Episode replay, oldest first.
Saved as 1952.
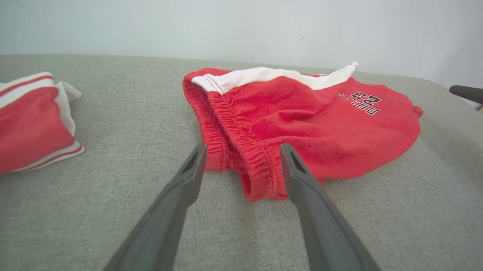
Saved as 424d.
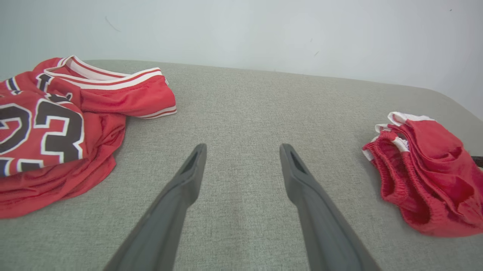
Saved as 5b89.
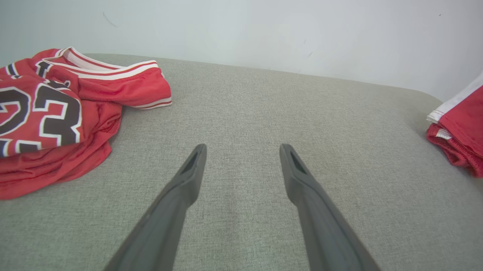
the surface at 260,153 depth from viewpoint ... 220 mm
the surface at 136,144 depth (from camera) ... 203 mm
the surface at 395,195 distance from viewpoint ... 217 mm
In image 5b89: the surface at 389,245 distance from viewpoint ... 179 mm
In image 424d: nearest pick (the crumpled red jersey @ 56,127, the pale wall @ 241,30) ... The crumpled red jersey
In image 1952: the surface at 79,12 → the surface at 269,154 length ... 441 mm
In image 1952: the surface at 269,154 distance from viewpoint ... 124 mm
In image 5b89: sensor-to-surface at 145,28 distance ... 470 mm
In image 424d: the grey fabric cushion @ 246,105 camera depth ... 281 mm
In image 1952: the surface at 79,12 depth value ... 322 mm
